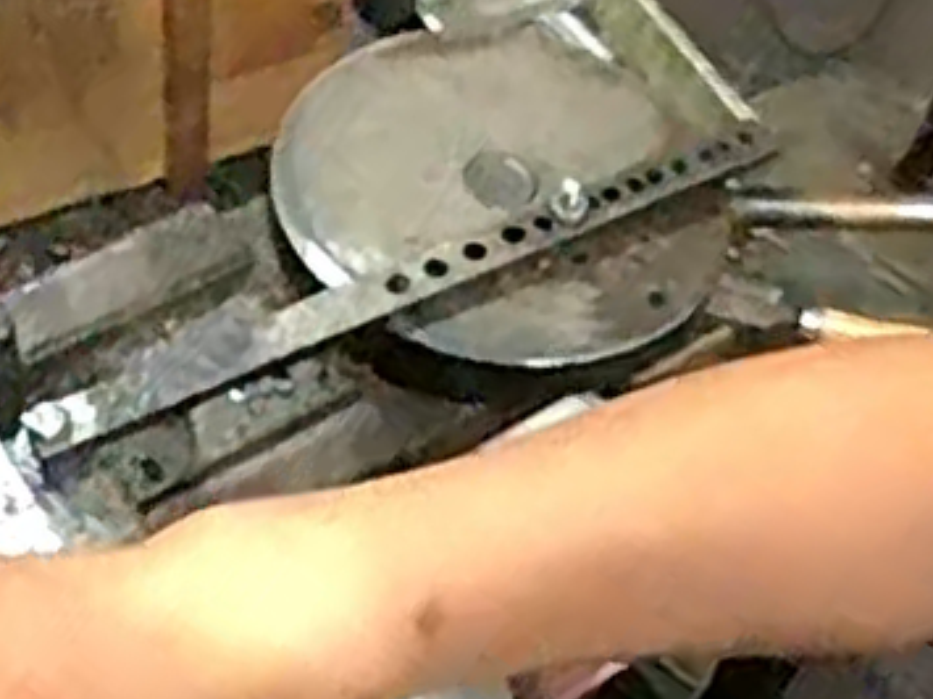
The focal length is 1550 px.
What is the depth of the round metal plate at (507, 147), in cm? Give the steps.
Edges: (273, 218), (725, 221)
Physical size ≈ 18.8 cm
Size in pixels = √((725 − 273)² + (221 − 218)²) = 452 px
Depth = focal length × physical size ÷ size in pixels = 1550 × 18.8 ÷ 452 = 64.5 cm
